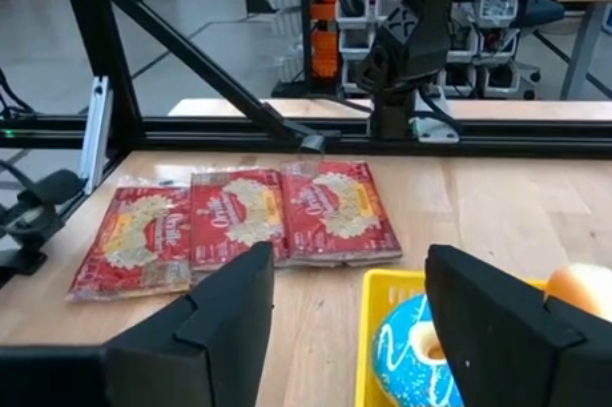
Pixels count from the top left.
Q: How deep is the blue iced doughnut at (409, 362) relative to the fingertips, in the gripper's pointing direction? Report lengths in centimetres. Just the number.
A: 9.7
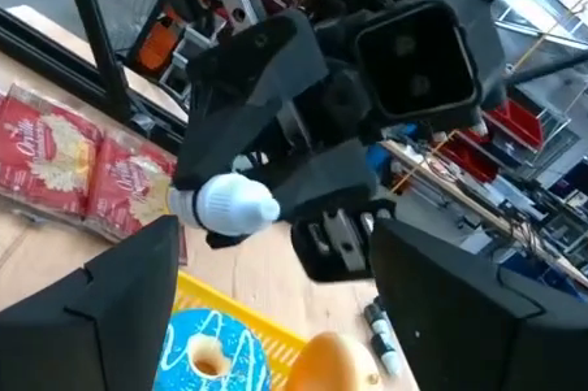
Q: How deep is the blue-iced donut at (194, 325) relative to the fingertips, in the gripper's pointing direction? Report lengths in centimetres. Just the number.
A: 12.2
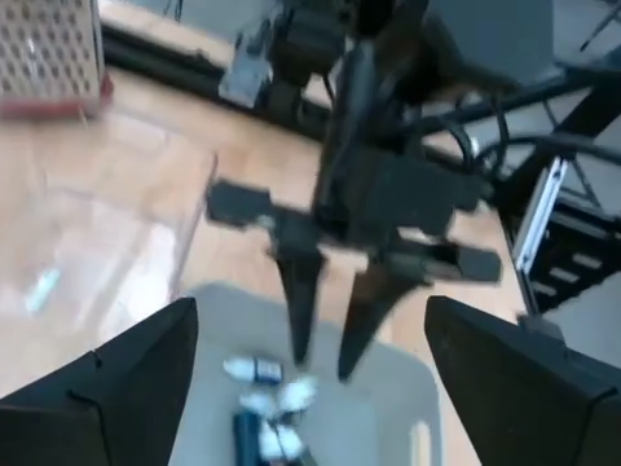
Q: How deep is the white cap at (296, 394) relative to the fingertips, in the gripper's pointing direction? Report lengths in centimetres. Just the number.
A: 18.2
